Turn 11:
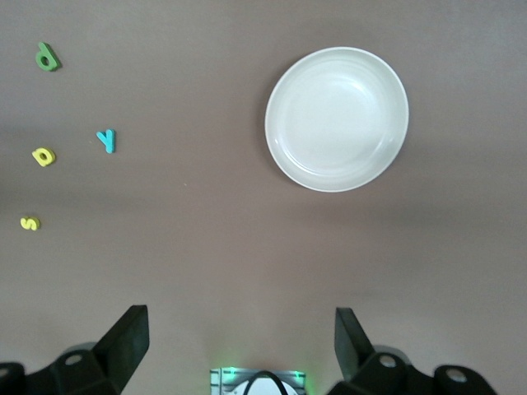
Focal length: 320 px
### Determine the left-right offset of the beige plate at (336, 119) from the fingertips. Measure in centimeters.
right by 11.5

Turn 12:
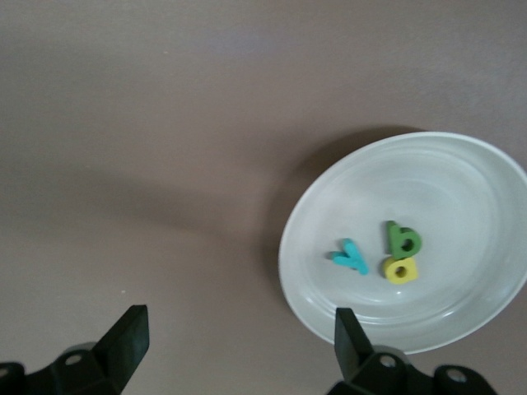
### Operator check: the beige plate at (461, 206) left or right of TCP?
right

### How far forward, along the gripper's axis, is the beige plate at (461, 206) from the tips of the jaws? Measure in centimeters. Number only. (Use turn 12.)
8.9

